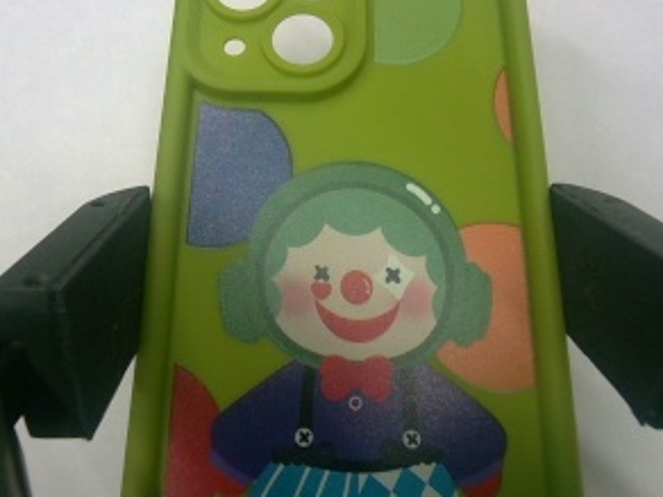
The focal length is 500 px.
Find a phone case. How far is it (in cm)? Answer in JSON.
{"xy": [350, 361], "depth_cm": 8.2}
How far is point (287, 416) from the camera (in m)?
0.08
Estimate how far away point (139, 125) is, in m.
0.16
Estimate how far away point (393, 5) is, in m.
0.10
